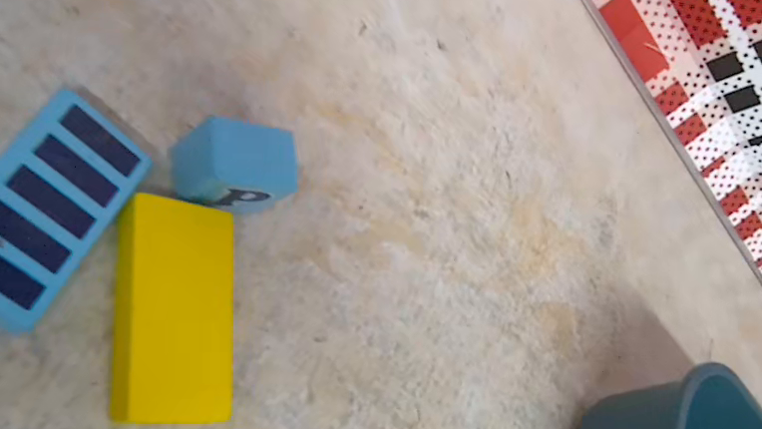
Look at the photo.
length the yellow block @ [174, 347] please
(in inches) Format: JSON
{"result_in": 2.4}
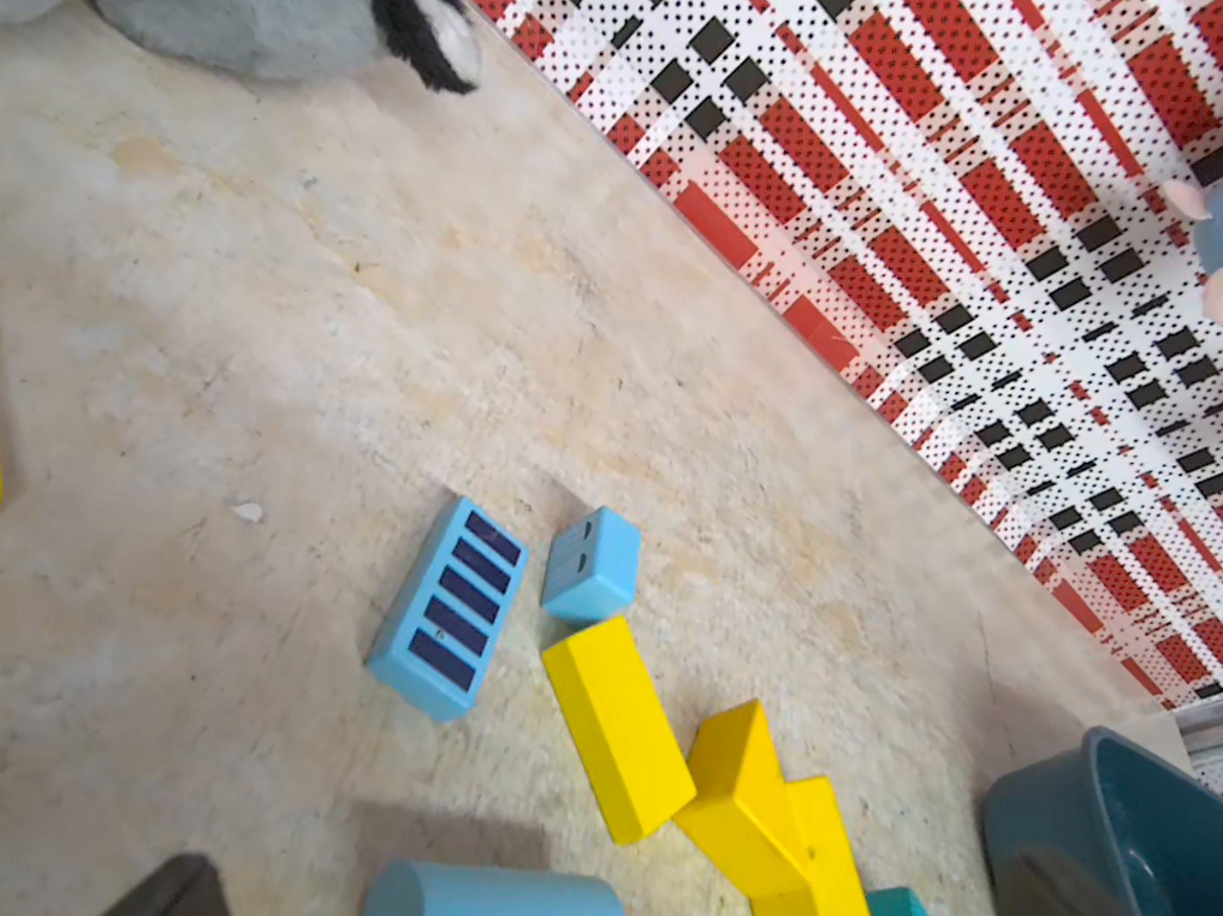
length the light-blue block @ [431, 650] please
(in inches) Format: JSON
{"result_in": 2.3}
